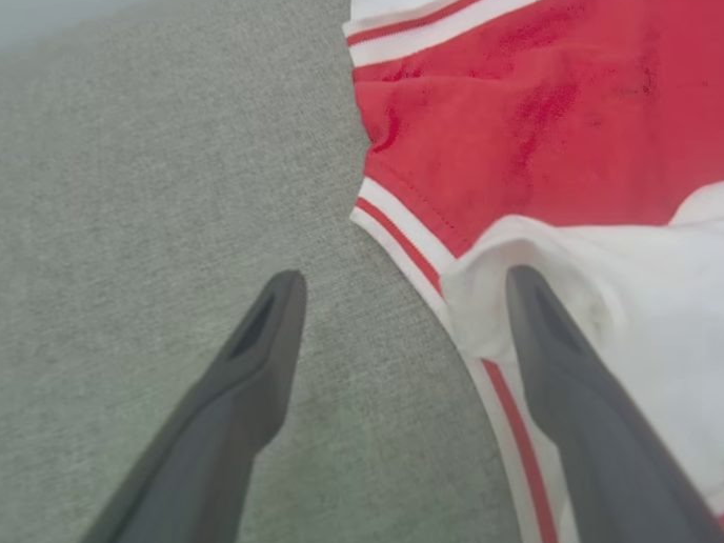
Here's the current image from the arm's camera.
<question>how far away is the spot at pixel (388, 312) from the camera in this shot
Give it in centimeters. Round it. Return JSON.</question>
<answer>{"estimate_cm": 15}</answer>
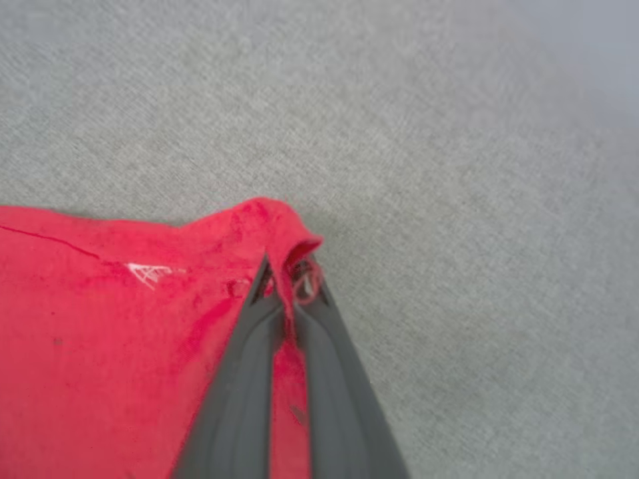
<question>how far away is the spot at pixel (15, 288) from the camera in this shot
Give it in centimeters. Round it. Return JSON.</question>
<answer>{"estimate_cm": 13}</answer>
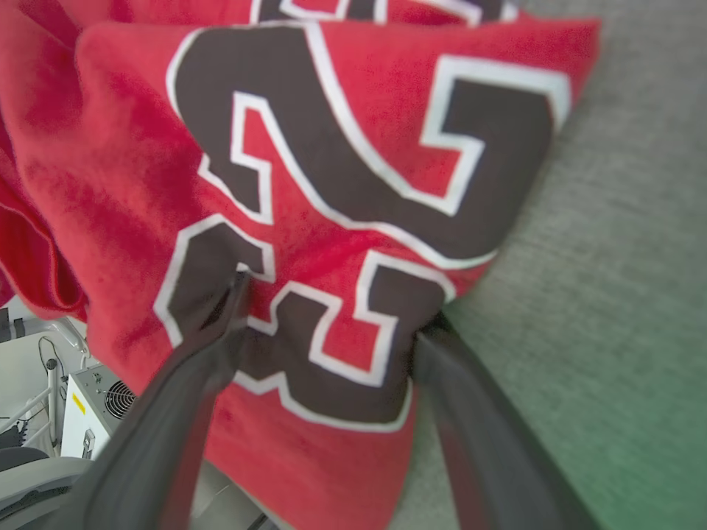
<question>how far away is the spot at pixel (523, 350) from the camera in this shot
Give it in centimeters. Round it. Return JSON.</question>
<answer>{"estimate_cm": 8}</answer>
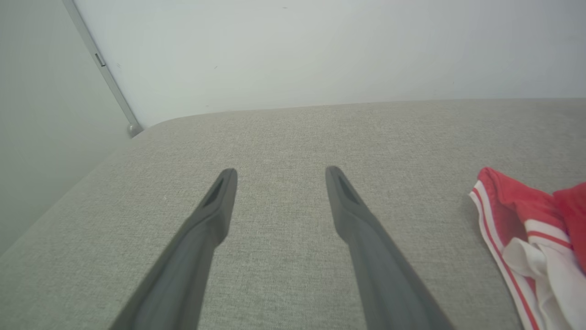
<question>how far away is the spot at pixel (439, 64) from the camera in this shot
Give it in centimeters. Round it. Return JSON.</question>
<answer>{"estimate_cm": 53}</answer>
